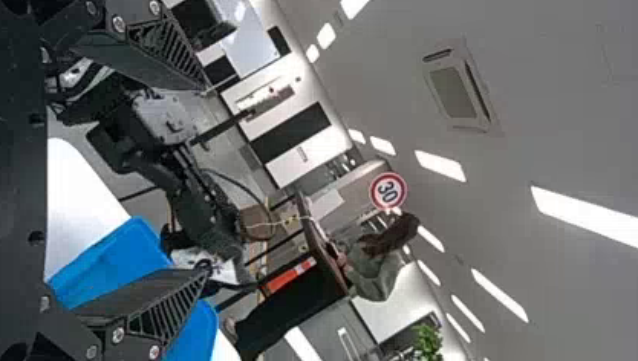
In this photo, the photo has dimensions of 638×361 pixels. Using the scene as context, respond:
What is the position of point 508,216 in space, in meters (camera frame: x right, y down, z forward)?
(2.020, 0.383, 3.486)

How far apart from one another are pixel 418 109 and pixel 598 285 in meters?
2.482

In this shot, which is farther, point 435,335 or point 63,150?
point 435,335

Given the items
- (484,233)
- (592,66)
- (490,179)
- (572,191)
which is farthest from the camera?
(484,233)

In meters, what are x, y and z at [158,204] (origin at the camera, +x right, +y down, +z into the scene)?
(-1.246, 0.184, 2.592)

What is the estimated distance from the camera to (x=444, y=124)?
367.8 cm

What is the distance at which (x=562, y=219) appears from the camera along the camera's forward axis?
2.689m

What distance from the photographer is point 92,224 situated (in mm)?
556

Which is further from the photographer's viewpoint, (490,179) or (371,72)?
(371,72)

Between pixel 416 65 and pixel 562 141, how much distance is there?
172.0 centimetres

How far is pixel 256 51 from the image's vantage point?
255.26 inches

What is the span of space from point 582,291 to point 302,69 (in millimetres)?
6169

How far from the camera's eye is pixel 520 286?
4055 mm

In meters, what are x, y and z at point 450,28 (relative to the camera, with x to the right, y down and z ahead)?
(1.117, -1.293, 2.771)

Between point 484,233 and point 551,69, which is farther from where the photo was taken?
point 484,233

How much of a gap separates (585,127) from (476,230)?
2.503 metres

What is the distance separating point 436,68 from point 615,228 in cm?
196.8

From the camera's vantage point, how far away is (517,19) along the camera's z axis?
2.128m

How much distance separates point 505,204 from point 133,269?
365.1cm

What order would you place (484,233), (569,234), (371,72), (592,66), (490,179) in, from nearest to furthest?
1. (592,66)
2. (569,234)
3. (490,179)
4. (484,233)
5. (371,72)

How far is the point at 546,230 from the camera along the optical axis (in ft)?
9.962

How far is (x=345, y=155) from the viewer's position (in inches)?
305.94

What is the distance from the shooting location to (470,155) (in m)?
3.527
